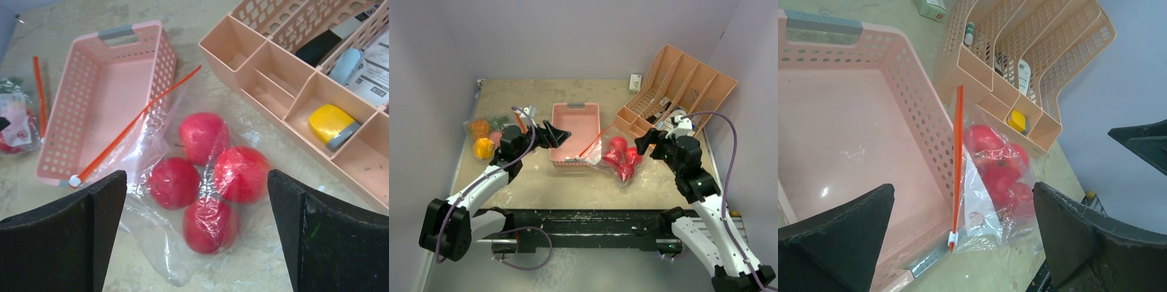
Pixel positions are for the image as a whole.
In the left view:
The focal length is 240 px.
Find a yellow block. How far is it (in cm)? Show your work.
Pixel: (331, 121)
Endpoints: (316, 109), (347, 139)
Apparent span = √((347 - 316)² + (139 - 109)²) = 43 px
Physical span ≈ 5.3 cm
Depth = focal length × physical span / apparent span = 240 × 5.3 / 43 = 29.6 cm
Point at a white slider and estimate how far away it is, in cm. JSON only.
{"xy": [74, 181], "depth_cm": 35.2}
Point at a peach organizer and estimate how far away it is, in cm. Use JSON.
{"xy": [273, 91], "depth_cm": 34.4}
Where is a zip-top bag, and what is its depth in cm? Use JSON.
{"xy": [143, 219], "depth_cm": 32.3}
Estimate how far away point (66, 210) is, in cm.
8.4
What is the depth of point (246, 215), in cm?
35.2
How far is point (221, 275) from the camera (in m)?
0.341
